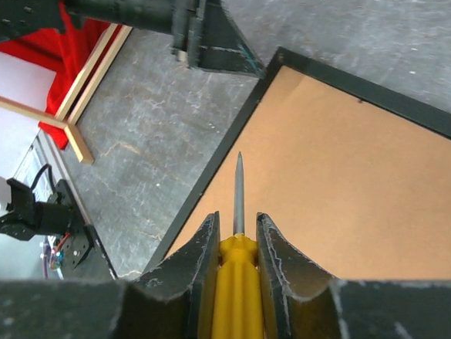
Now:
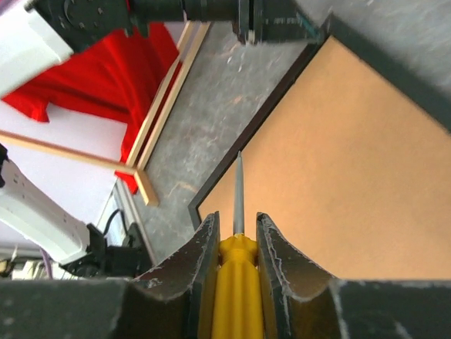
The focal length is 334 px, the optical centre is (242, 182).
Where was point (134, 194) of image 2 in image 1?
[62, 150]
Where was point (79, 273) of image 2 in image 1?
[2, 231]
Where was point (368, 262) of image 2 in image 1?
[305, 225]
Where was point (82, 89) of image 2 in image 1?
hidden
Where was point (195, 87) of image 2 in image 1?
[140, 45]
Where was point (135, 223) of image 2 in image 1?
[64, 180]
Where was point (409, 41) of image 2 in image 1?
[354, 42]
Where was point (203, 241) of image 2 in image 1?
on the gripper
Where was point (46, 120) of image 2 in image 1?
out of view
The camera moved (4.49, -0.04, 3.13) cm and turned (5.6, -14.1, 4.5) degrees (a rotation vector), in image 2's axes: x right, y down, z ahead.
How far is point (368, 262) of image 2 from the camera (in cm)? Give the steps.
In image 1: (305, 225)
Lens distortion: small
Without the rotation = (305, 225) rotated by (-5.6, 14.1, -4.5) degrees = (403, 255)
Disparity in x = 403 − 368 = 35 px
Pixels from centre = 403 − 242 = 161 px
Depth = (focal length × move right − pixels from centre × move ahead) / disparity = (334 × 4.49 − 161 × 3.13) / 35 = (1499.66 − 503.93) / 35 = 995.73 / 35 = 28.4 cm
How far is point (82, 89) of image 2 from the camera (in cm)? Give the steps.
In image 1: hidden, so can't triangulate
Estimated depth ≈ 70.4 cm
